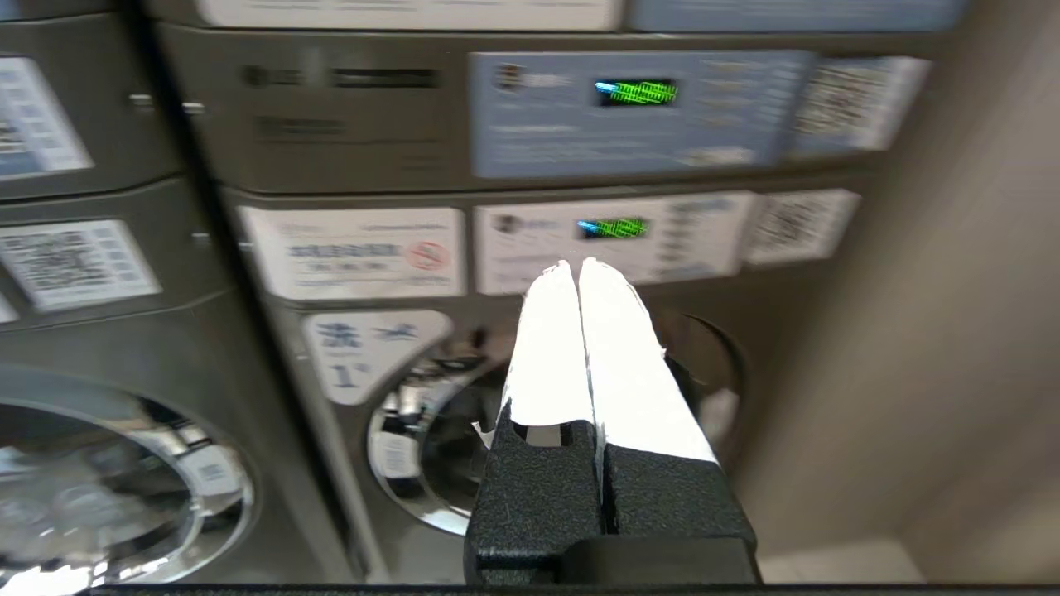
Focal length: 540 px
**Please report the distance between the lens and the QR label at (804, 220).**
~62.1 centimetres

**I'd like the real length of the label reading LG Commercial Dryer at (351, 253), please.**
~19.6 centimetres

